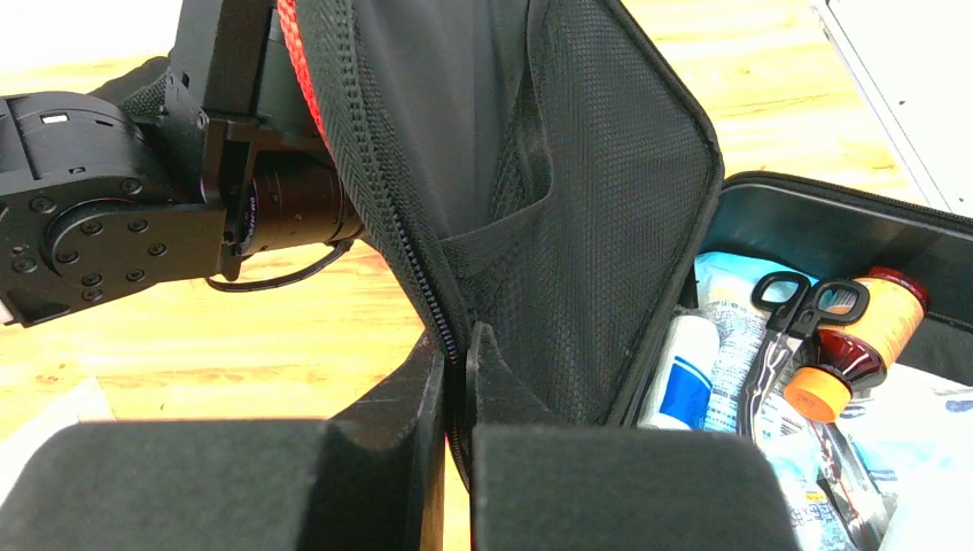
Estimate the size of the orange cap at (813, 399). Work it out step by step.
True size ~ 2.9 cm
Edges: (802, 415), (831, 374)
Apparent size = sqrt((831 - 802)**2 + (415 - 374)**2) = 50 px
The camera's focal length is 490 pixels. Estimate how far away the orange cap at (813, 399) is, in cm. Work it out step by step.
Distance = focal length * true size / apparent size = 490 * 2.9 / 50 = 28.4 cm
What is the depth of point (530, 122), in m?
0.204
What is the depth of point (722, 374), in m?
0.303
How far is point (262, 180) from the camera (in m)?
0.209
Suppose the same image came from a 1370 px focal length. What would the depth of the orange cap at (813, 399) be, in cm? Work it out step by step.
Distance = focal length * true size / apparent size = 1370 * 2.9 / 50 = 79.5 cm
